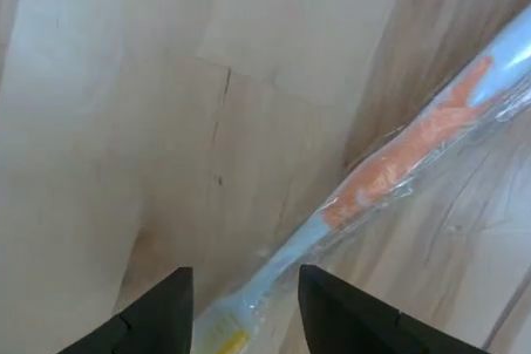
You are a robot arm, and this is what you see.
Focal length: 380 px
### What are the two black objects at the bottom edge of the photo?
They are the fingers of a gripper.

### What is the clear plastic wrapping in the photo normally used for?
It is normally used to keep an item clean and protected.

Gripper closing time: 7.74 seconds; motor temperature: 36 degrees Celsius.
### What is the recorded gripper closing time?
The recorded gripper closing time is 7.74 seconds.

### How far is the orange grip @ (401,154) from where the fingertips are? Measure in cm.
Approximately 5.8 cm

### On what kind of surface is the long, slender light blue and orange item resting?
The item is resting on a wooden surface.

